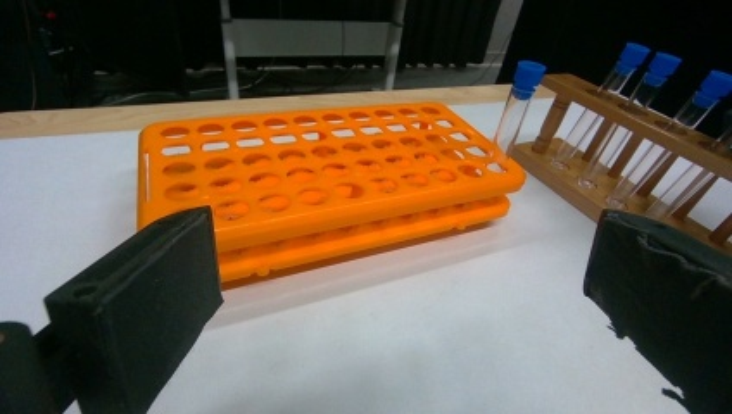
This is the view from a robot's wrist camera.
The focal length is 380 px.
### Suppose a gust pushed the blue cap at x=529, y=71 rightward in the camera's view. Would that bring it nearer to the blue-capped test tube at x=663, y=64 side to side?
Yes.

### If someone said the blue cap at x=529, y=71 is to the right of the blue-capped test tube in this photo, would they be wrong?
Yes.

